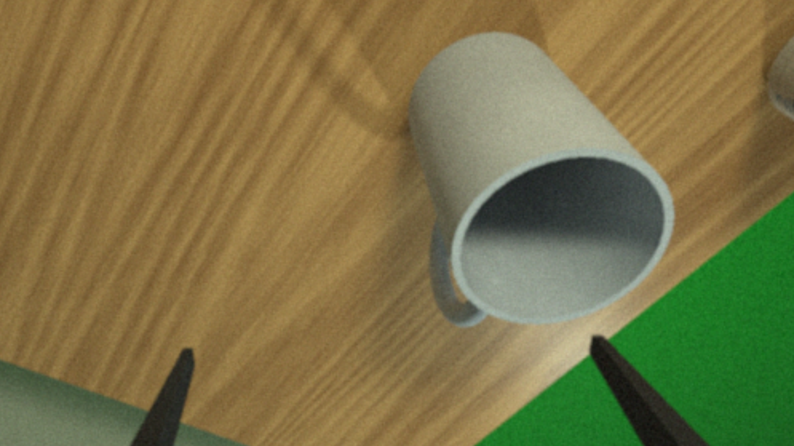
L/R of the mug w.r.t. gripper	right
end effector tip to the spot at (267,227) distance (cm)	20.4
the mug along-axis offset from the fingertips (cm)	13.0
